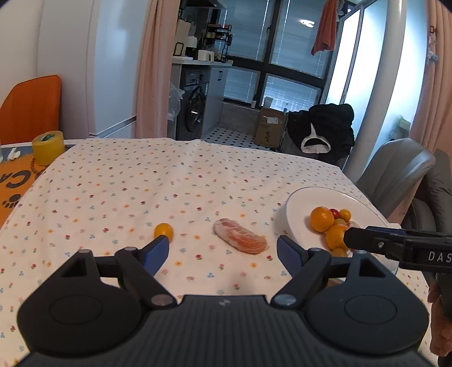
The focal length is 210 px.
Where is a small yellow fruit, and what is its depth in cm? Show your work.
Location: (163, 228)
Edges: (154, 228), (173, 234)
Apparent size = sqrt((173 - 154)**2 + (234 - 228)**2) = 20 px
Actual size ~ 2.3 cm
Depth = focal length * actual size / apparent size = 210 * 2.3 / 20 = 24.1 cm
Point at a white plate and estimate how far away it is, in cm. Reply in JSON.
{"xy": [305, 199], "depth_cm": 32.3}
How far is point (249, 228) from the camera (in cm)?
28.8
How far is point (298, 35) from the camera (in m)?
2.003
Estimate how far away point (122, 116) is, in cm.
95.8
